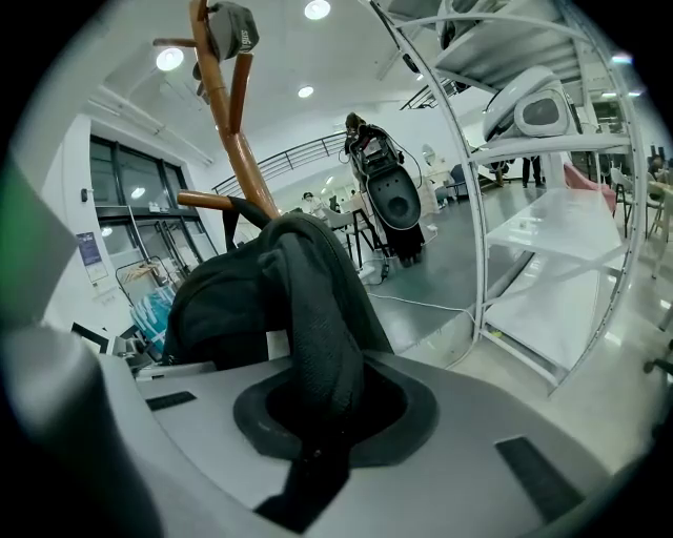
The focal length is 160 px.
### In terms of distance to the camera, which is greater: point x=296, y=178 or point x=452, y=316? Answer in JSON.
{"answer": "point x=296, y=178"}

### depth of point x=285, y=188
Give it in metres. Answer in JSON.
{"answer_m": 5.30}

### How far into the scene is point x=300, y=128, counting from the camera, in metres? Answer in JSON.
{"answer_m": 4.70}

